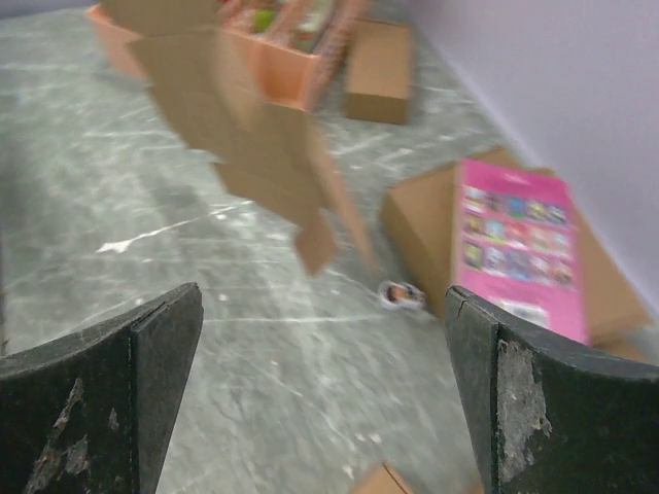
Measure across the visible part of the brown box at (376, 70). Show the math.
Actual size: about 9.5 cm
Edges: (348, 67), (410, 75)
Apparent size = sqrt((410 - 348)^2 + (75 - 67)^2) = 63 px
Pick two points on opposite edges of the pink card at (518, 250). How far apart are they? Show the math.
Actual size: about 13.2 cm
Edges: (456, 248), (577, 253)
Apparent size = sqrt((577 - 456)^2 + (253 - 248)^2) = 121 px
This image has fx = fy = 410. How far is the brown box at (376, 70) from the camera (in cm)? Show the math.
Depth = focal length * actual size / apparent size = 410 * 9.5 / 63 = 61.8 cm
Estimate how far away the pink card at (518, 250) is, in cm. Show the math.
Depth = focal length * actual size / apparent size = 410 * 13.2 / 121 = 44.7 cm
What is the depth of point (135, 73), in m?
0.624
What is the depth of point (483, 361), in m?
0.112
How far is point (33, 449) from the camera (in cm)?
6.6
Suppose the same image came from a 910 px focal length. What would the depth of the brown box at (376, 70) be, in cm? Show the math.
Depth = focal length * actual size / apparent size = 910 * 9.5 / 63 = 137.2 cm
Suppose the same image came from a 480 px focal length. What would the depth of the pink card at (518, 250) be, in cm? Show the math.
Depth = focal length * actual size / apparent size = 480 * 13.2 / 121 = 52.4 cm
